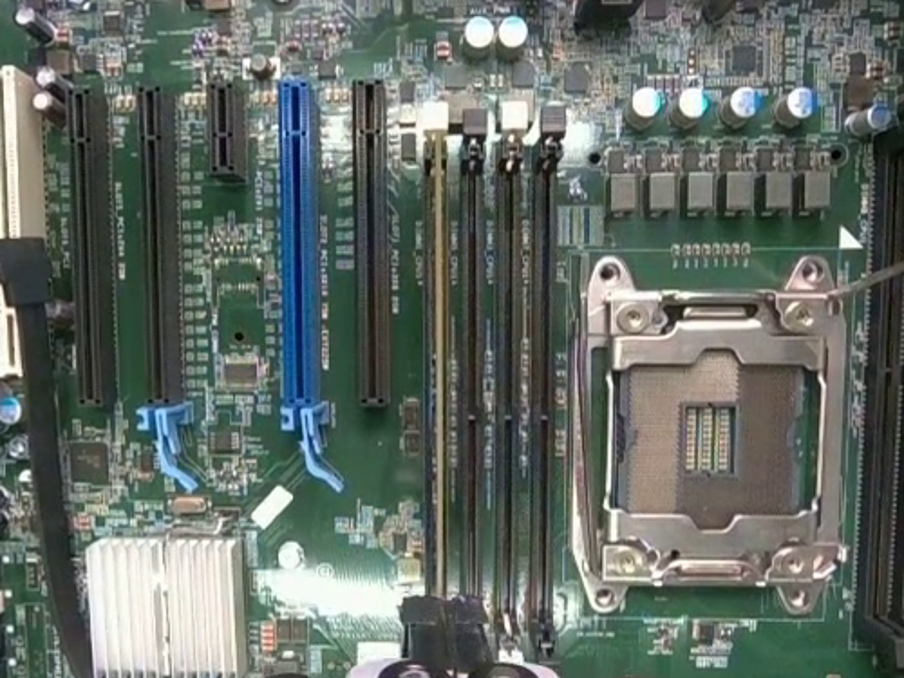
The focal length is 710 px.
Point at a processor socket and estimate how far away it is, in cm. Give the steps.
Position in the image: (713, 389)
Endpoints: (708, 291), (708, 584)
Apparent size = 584 - 291 = 293 px
Physical size ≈ 8.3 cm
Depth = focal length * physical size / apparent size = 710 * 8.3 / 293 = 20.1 cm
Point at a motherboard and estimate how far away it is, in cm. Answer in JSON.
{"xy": [456, 248], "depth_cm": 20.2}
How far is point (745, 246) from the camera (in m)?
0.20
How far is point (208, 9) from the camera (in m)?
0.20
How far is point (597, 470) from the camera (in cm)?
20.5
